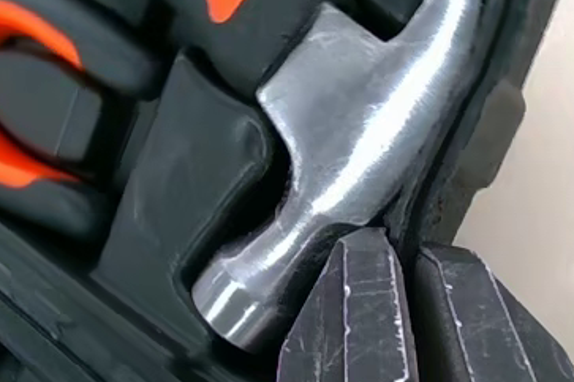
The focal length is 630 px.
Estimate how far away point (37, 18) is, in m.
0.139
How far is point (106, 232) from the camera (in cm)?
11.7
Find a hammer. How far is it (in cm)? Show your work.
Location: (354, 103)
Edges: (292, 52), (420, 151)
Apparent size = √((420 - 292)² + (151 - 52)²) = 162 px
Physical size ≈ 2.5 cm
Distance = focal length · physical size / apparent size = 630 · 2.5 / 162 = 9.7 cm
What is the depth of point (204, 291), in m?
0.100
